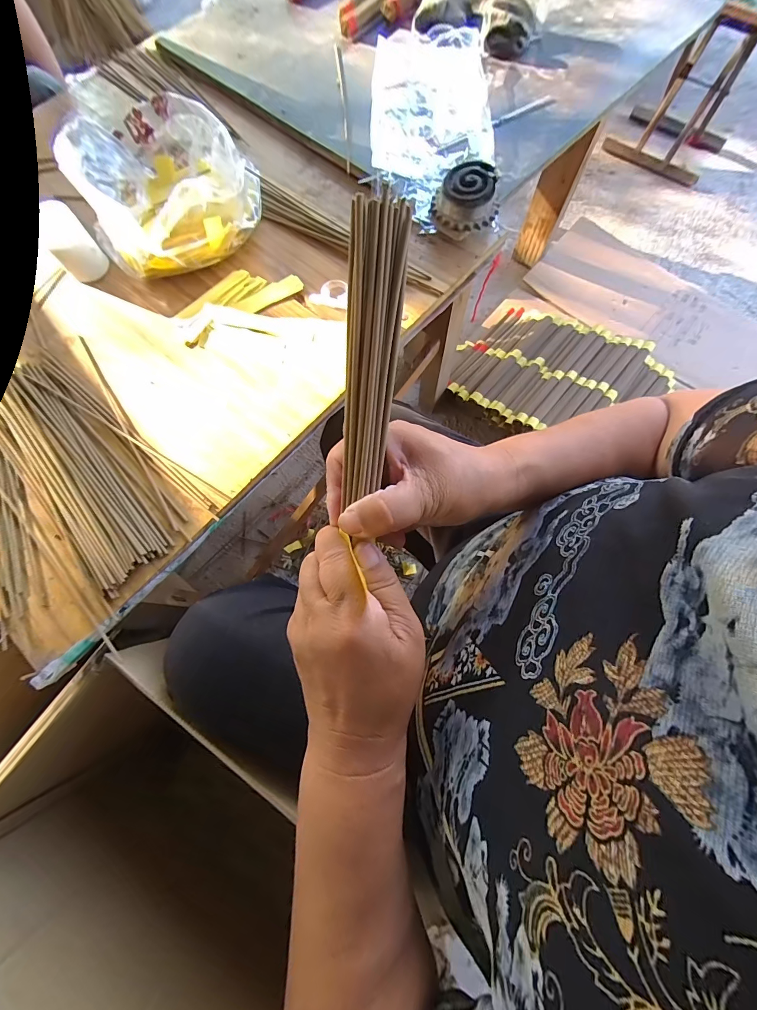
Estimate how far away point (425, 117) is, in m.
0.50
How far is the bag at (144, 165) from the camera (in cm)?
47.1
